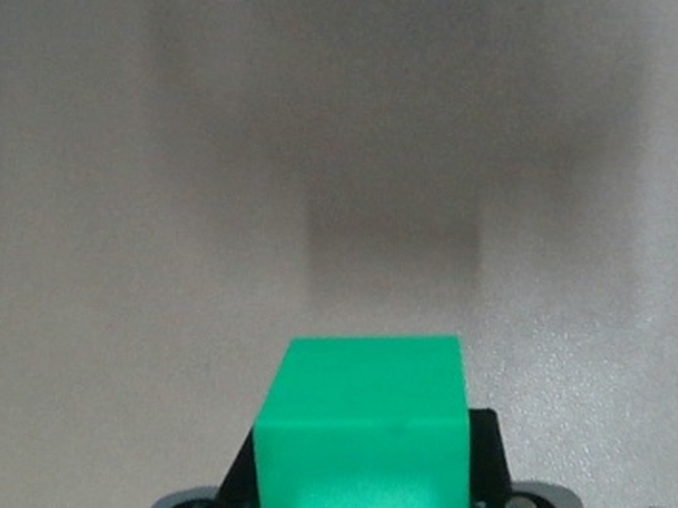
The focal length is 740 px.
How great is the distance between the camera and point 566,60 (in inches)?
7.72

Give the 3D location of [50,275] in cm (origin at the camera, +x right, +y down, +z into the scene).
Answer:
(-8.8, 0.6, 24.0)

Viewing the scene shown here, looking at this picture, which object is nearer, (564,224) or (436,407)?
(436,407)

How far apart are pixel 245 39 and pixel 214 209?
51 millimetres

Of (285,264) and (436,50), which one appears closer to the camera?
(436,50)

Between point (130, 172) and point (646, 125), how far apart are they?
15.1 centimetres

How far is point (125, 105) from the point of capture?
0.225 meters

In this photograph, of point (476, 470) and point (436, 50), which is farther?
point (436, 50)

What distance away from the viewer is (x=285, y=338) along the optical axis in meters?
0.228

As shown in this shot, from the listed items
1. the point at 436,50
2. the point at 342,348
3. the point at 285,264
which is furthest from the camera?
the point at 285,264

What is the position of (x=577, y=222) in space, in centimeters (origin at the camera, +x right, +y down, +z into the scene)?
(6.8, -0.9, 20.4)

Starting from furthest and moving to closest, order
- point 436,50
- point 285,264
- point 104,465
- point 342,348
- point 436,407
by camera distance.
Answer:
point 104,465 > point 285,264 > point 436,50 > point 342,348 > point 436,407

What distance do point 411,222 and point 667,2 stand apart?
0.308 feet

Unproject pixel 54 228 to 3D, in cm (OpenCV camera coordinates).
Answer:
(-8.6, -0.9, 23.7)

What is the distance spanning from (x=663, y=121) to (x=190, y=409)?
0.165 m

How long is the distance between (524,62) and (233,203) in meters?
0.094

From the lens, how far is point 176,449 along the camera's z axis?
9.54 inches

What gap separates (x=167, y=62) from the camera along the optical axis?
22.0 centimetres

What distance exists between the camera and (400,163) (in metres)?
0.211

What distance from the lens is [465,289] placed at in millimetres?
214

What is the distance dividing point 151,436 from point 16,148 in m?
0.098

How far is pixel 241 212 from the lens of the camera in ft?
0.734

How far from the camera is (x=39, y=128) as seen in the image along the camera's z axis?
0.232m
